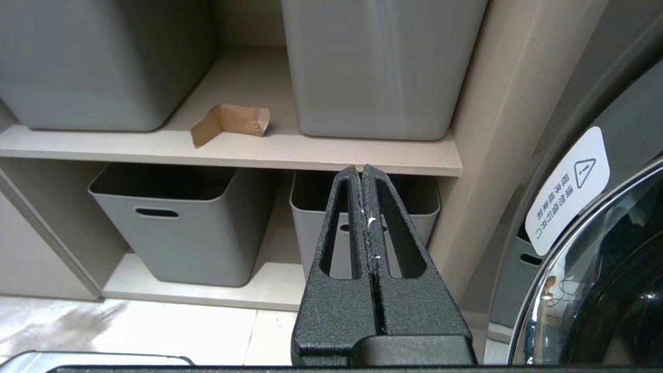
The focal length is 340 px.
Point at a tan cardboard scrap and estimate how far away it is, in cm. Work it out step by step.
Position in the image: (231, 118)
Opposite edges: (191, 129), (269, 115)
Apparent size = sqrt((269 - 191)^2 + (129 - 115)^2) = 79 px
Actual size: about 11.6 cm
Distance from the camera = focal length * actual size / apparent size = 340 * 11.6 / 79 = 49.9 cm
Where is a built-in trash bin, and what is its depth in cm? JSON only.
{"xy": [187, 211], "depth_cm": 59.6}
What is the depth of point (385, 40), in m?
0.41
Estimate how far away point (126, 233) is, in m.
0.66
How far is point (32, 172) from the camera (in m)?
0.59
